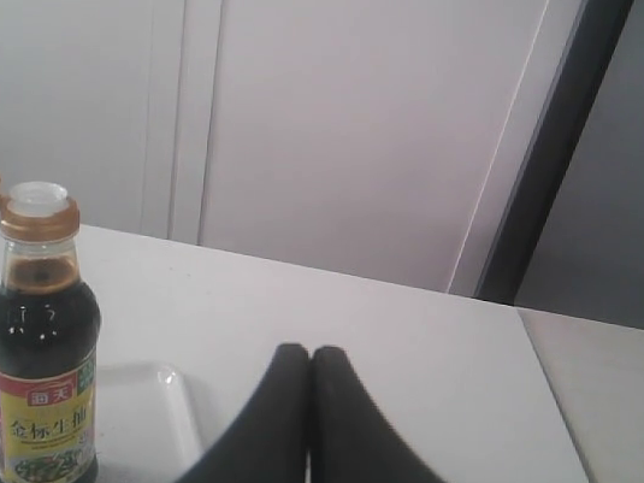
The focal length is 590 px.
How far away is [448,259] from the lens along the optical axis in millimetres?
1036

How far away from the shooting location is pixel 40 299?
0.34 meters

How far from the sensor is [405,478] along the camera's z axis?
2.91 inches

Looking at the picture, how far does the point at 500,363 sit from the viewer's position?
65.8 centimetres

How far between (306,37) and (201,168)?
0.993 feet

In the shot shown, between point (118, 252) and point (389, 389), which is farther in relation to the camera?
point (118, 252)

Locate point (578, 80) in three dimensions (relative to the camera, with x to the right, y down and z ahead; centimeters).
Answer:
(36.0, -22.7, 84.4)

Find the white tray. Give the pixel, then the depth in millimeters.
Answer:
(157,414), 515 millimeters

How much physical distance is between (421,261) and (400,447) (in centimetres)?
97.7

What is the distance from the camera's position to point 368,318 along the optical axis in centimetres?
69.3

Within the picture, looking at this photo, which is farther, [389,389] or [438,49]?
[438,49]

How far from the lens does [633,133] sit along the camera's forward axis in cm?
87.0

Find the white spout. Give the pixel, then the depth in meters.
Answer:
(39, 198), 0.329 meters

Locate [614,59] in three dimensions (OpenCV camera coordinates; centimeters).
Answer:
(40.5, -25.2, 83.5)

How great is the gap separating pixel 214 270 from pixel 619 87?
2.023ft

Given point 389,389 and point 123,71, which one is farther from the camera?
point 123,71

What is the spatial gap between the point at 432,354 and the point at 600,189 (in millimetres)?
448

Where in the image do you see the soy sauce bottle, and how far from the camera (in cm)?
[41, 377], 35.3 cm

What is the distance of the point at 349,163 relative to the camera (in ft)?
3.25

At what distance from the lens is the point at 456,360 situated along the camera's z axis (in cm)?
65.0
